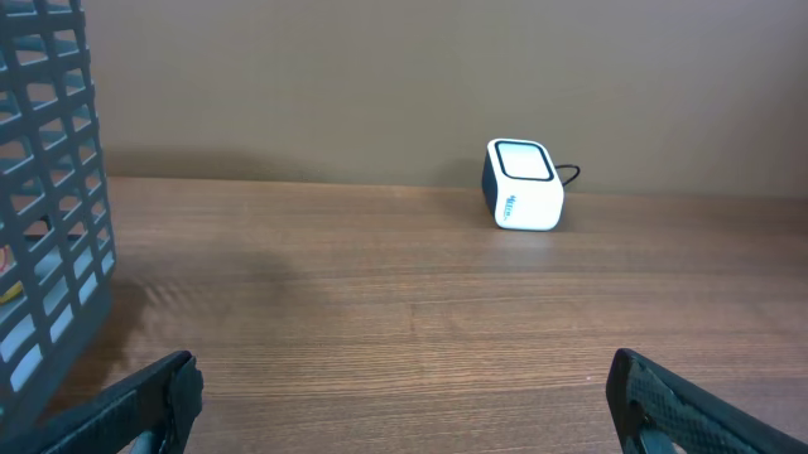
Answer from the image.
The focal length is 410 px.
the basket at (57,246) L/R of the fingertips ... Left
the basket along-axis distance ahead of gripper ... 14.8 cm
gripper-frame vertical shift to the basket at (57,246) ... Down by 4.8 cm
